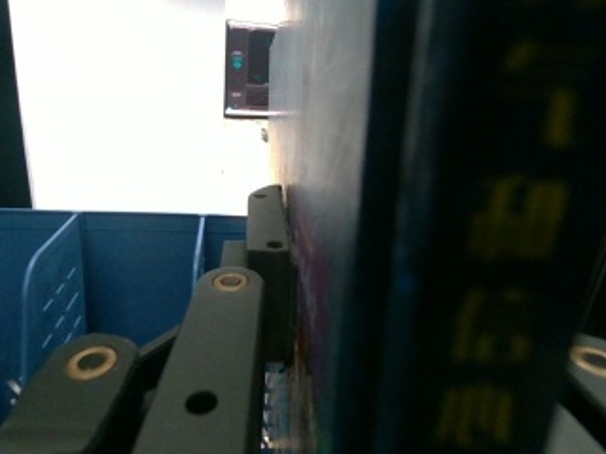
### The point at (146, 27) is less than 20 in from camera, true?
nope

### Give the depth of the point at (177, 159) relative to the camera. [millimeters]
The point at (177, 159) sits 1530 mm from the camera.

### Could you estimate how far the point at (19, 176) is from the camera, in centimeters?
The point at (19, 176) lies at roughly 100.2 cm from the camera.

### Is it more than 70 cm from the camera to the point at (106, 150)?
yep

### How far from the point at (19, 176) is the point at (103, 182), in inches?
Between the point at (103, 182) and the point at (19, 176), the distance is 16.9 in.

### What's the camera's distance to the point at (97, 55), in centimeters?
The distance from the camera to the point at (97, 55) is 129.3 cm.

